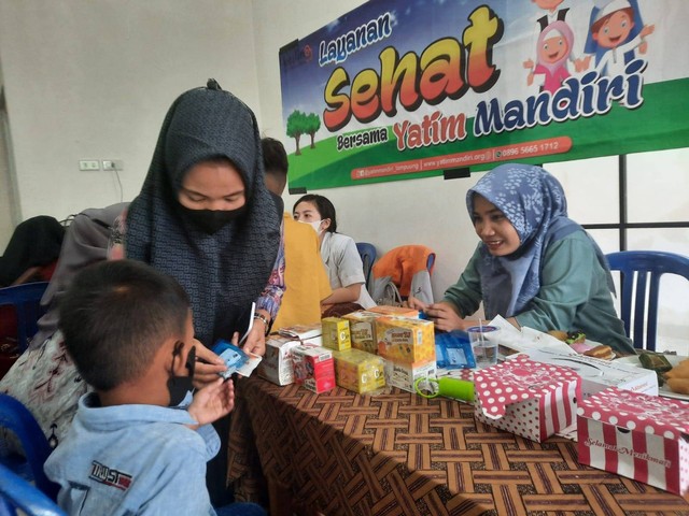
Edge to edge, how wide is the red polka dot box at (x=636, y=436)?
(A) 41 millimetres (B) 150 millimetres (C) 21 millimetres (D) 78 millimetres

(B) 150 millimetres

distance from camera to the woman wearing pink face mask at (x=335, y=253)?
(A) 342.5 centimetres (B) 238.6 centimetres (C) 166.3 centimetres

(A) 342.5 centimetres

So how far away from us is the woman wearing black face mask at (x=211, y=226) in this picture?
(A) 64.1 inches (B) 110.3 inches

(A) 64.1 inches

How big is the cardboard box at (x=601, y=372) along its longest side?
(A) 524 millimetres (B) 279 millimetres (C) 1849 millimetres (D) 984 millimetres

(B) 279 millimetres

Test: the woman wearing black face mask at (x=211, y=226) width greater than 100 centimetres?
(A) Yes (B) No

(B) No

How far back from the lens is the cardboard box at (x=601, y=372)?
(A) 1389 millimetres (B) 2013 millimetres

(A) 1389 millimetres

